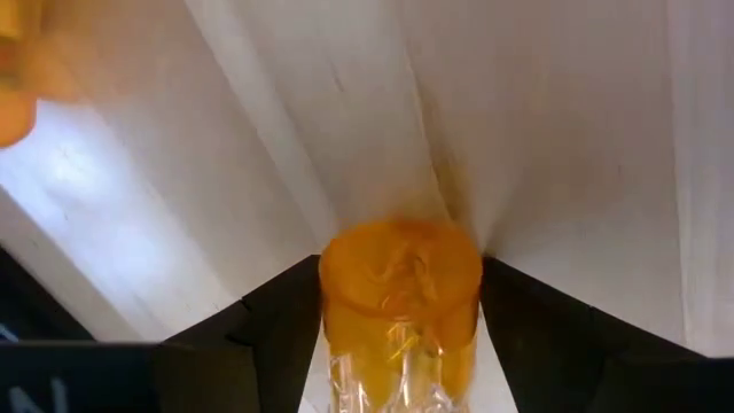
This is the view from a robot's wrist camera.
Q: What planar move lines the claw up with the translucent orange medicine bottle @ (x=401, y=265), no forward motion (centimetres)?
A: 0.3 to the left / 1.3 up
